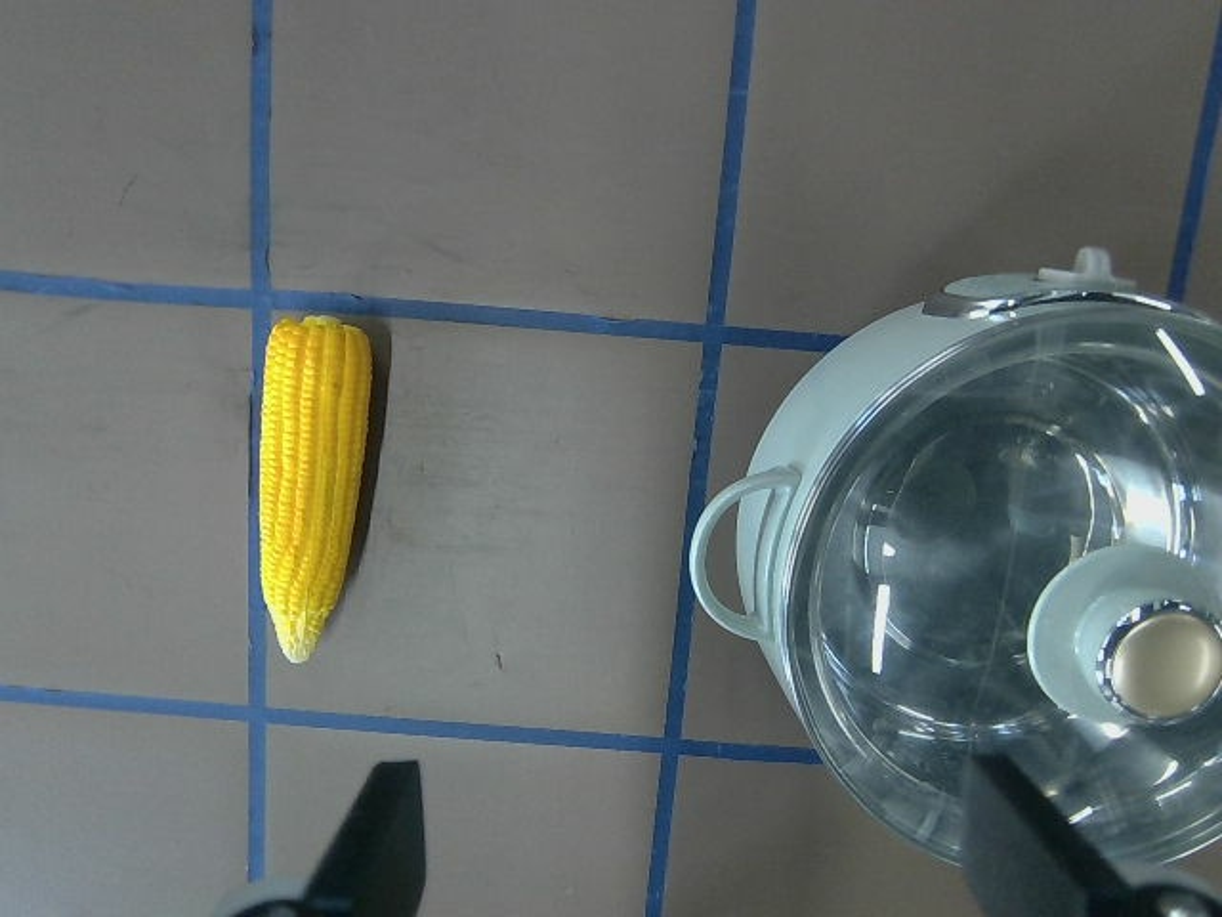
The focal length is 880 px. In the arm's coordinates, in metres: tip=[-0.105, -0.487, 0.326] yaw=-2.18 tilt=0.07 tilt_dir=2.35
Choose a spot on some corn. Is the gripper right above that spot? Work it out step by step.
Corn: pixel (319, 363)
Spot straight below the gripper: (646, 461)
Gap right in the image: about -0.159 m
Gap up in the image: about 0.058 m
Image right, in the arm's axes = (cos(yaw), sin(yaw)) = (cos(-2.18), sin(-2.18)) = (-0.572, -0.820)
Image up, in the arm's axes = (-sin(yaw), cos(yaw)) = (0.820, -0.572)
Move = gap right * image right + gap up * image up = -0.159 * (-0.572, -0.820) + 0.058 * (0.820, -0.572) = (0.139, 0.097) m
New position = tip + move = (-0.105, -0.487) + (0.139, 0.097) = (0.034, -0.390) m
Distance to move = sqrt(0.139^2 + 0.097^2) = 0.169 m
Lined up (within 0.02 m)? 0.169 >= 0.02, so no
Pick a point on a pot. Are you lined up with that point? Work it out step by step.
Pot: pixel (978, 505)
Spot straight below the gripper: (646, 461)
Gap right in the image: about 0.165 m
Gap up in the image: about -0.016 m
Image right, in the arm's axes = (cos(yaw), sin(yaw)) = (cos(-2.18), sin(-2.18)) = (-0.572, -0.820)
Image up, in the arm's axes = (-sin(yaw), cos(yaw)) = (0.820, -0.572)
Move = gap right * image right + gap up * image up = 0.165 * (-0.572, -0.820) + (-0.016) * (0.820, -0.572) = (-0.107, -0.126) m
New position = tip + move = (-0.105, -0.487) + (-0.107, -0.126) = (-0.212, -0.613) m
Distance to move = sqrt((-0.107)^2 + (-0.126)^2) = 0.165 m
Lined up (within 0.02 m)? 0.165 >= 0.02, so no
